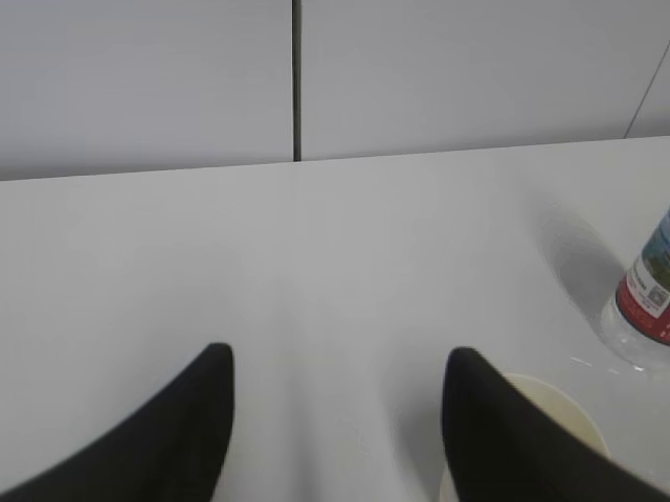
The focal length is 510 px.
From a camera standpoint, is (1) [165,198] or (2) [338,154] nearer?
(1) [165,198]

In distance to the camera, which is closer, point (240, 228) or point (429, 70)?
point (240, 228)

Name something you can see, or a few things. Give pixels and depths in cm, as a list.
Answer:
- bottle [641, 303]: 34.5 cm

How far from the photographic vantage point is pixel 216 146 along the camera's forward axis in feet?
1.75

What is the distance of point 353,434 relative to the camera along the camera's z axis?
0.32 meters

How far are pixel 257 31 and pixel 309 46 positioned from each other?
49 millimetres

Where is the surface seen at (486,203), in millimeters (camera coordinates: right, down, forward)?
(148, -30, 504)

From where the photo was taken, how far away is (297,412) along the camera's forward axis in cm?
32.8

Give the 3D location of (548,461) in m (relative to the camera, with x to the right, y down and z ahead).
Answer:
(0.031, 0.033, 0.075)

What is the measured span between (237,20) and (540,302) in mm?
347

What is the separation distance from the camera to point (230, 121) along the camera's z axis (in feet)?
1.69

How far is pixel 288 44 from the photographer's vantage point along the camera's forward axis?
0.47 m

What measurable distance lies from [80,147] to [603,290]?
49.3 centimetres

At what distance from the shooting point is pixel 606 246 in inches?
18.34

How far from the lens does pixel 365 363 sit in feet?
1.18

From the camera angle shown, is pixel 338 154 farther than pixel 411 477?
Yes

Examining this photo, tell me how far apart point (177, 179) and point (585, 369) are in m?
0.39

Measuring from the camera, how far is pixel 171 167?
0.54m
